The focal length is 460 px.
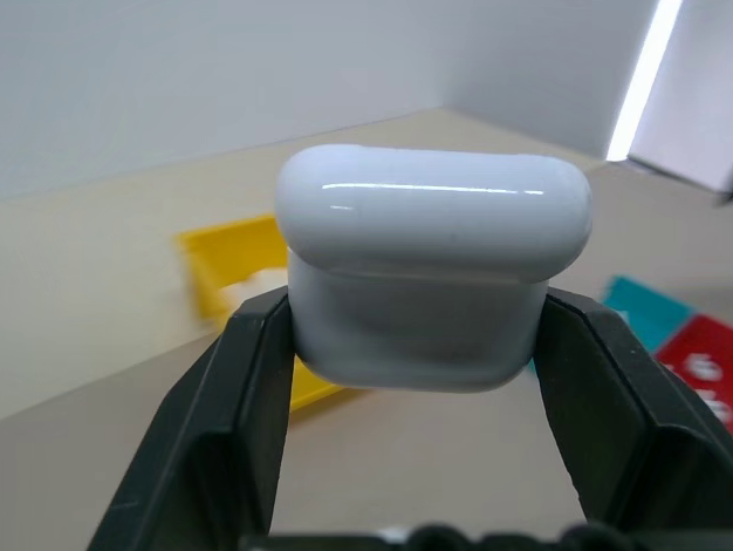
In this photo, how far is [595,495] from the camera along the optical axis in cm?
6.9

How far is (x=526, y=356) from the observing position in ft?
0.292

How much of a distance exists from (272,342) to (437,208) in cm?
3.6

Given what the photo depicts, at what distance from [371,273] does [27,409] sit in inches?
13.35

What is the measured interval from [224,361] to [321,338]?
0.022 metres

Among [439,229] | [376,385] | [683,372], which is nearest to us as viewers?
[439,229]

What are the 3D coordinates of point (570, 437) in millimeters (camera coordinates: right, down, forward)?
(34, 27, 77)

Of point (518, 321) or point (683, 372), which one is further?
point (683, 372)

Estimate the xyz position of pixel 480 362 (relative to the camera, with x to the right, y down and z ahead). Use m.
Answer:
(0.022, 0.017, 0.087)

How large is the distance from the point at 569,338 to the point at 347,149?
5.0cm

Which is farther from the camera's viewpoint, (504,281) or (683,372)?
(683,372)

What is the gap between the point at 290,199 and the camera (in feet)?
0.239

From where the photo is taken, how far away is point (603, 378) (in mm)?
68

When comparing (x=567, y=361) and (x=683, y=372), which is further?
(x=683, y=372)

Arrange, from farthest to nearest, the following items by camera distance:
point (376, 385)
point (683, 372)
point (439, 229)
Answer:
point (683, 372) → point (376, 385) → point (439, 229)

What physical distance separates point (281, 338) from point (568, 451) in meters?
0.054

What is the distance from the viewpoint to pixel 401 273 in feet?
0.246

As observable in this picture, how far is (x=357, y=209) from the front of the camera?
0.070 meters

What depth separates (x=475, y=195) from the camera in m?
0.071

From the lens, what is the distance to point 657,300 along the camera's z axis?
40.7cm

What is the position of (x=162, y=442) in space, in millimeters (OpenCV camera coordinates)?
(-27, 22, 61)

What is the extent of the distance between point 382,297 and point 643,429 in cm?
4.3

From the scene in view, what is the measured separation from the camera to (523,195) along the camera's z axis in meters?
0.071
